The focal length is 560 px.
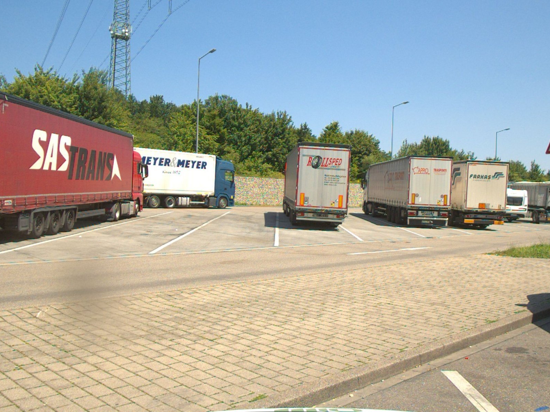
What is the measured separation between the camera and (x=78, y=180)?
20.8 m

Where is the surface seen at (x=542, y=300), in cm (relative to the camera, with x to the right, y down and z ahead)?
(409, 138, 840)

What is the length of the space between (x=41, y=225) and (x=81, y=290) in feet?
33.7

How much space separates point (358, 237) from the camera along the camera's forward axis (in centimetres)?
2371

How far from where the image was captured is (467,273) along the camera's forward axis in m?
11.0

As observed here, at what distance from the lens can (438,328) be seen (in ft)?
21.1

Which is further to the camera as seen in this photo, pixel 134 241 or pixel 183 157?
pixel 183 157

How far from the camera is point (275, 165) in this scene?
2324 inches

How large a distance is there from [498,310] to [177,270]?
6.75 meters

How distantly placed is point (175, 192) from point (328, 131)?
108 feet

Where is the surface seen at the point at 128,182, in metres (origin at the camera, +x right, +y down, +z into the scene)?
(-7.23, -1.11, 27.61)

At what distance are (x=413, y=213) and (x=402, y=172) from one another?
107 inches

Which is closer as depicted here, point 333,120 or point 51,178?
point 51,178

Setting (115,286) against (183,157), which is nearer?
(115,286)

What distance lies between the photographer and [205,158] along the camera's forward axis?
141ft

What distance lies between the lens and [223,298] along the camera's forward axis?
7877 mm

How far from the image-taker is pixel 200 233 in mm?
22300

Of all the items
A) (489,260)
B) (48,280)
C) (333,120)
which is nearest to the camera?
(48,280)

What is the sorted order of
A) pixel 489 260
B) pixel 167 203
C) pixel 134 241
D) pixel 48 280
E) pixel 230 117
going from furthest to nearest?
1. pixel 230 117
2. pixel 167 203
3. pixel 134 241
4. pixel 489 260
5. pixel 48 280

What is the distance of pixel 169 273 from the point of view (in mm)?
11231

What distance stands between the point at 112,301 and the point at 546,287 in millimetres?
7294

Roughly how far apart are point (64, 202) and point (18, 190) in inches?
135

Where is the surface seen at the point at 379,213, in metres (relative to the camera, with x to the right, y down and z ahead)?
(8.07, 0.58, 42.56)
